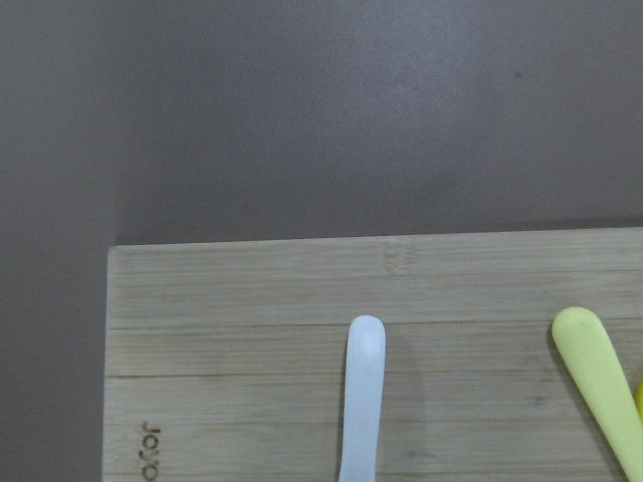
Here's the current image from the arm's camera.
Looking at this photo, what's the depth of pixel 324,358 (centimetres)?
~21.8 centimetres
Depth reading at pixel 413,276 (centimetres)?
~22.1 centimetres
What's the depth to pixel 284,129 (centimetres)?
~24.9 centimetres
Q: distance between pixel 179,257 and pixel 324,358 (centimetres)?
~8.6 centimetres
Between pixel 351,369 and pixel 314,54, how far is it (centimetres)?
~16.6 centimetres
